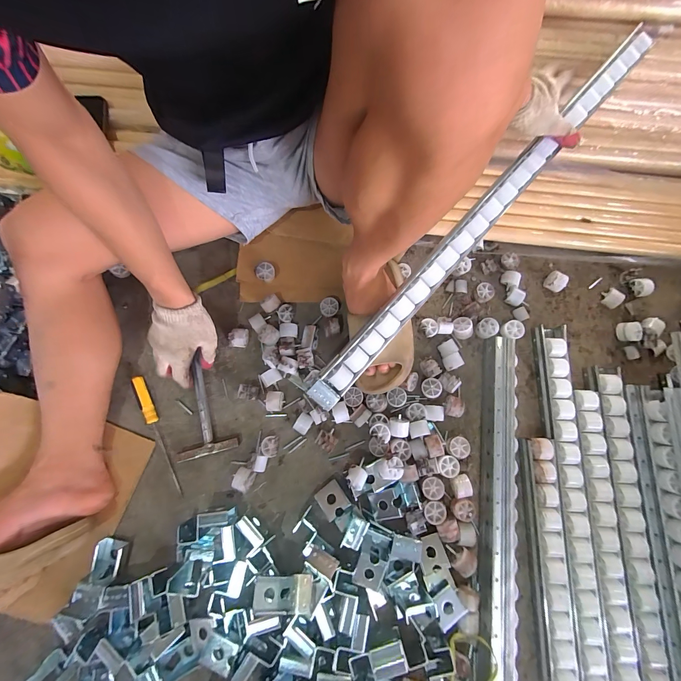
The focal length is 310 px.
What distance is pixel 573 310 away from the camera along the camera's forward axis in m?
0.609

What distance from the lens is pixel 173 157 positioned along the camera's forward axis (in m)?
0.460

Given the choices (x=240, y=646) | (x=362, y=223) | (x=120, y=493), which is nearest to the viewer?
(x=362, y=223)

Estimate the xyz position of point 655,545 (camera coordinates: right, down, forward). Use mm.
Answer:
(489, 319, 481)

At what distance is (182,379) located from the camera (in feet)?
1.698

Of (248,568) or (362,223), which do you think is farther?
(248,568)

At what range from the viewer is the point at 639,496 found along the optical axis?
1.630ft

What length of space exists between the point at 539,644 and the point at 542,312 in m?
0.552

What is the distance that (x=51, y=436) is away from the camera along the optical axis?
478mm

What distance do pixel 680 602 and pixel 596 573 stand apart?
4.47 inches

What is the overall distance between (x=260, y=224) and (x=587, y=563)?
76.2cm

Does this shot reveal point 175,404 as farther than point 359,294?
Yes

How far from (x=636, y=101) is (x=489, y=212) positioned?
441 millimetres

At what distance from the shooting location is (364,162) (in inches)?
10.37

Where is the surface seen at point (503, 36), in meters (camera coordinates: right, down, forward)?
(0.085, -0.158, 0.162)

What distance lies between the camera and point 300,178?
1.514 feet

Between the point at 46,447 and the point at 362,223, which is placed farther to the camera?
the point at 46,447

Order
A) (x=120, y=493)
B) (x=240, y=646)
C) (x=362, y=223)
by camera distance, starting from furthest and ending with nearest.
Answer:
(x=120, y=493) → (x=240, y=646) → (x=362, y=223)

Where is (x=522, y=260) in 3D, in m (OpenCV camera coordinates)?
(0.363, -0.159, 0.618)

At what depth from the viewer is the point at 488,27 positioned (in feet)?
0.519

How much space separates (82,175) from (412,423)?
0.560 meters

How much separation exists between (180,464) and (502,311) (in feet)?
2.184

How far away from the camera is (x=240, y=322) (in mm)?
597
